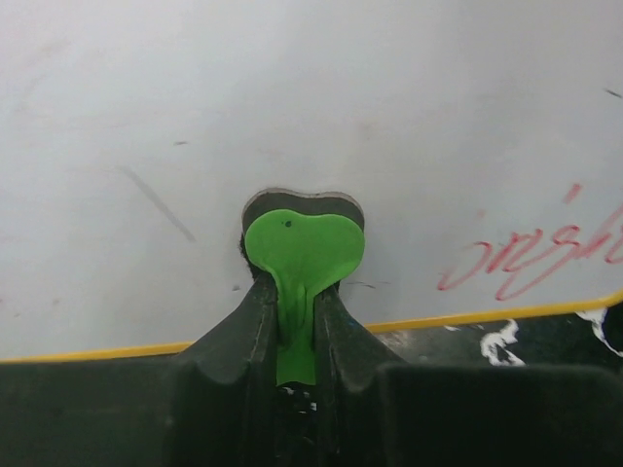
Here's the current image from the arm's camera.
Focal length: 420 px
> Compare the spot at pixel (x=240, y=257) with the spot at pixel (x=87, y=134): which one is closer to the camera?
spot at pixel (x=87, y=134)
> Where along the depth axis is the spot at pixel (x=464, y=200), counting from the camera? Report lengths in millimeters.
141
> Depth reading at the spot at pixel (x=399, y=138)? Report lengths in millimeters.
127
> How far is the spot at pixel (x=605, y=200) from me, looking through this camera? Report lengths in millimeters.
143
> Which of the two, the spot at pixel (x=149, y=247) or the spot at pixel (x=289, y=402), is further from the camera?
spot at pixel (x=289, y=402)
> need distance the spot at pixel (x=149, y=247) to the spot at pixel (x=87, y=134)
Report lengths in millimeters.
42
